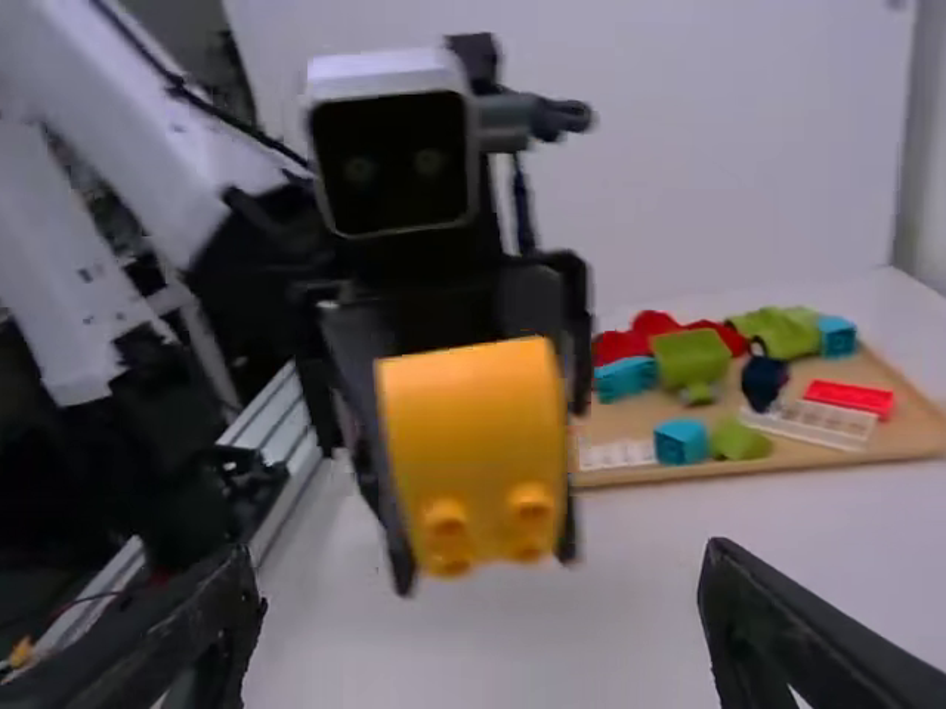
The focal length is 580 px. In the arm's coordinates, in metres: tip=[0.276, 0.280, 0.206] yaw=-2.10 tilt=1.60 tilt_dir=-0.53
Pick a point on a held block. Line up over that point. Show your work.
Held block: pixel (478, 449)
Going straight down, the gripper lands: below the picture
Gap right in the picture ≈ 0.002 m
Gap up in the picture ≈ 0.015 m
Picture right, in the arm's axes = (cos(yaw), sin(yaw)) = (cos(-2.10), sin(-2.10)) = (-0.505, -0.863)
Picture up, in the arm's axes = (-sin(yaw), cos(yaw)) = (0.863, -0.505)
Move = gap right × picture right + gap up × picture up = 0.002 × (-0.505, -0.863) + 0.015 × (0.863, -0.505) = (0.012, -0.009) m
New position = tip + move = (0.276, 0.280) + (0.012, -0.009) = (0.288, 0.271) m
Distance to move = √(0.012² + (-0.009)²) = 0.015 m
Already lined up (within 0.02 m)? 0.015 < 0.02, so yes
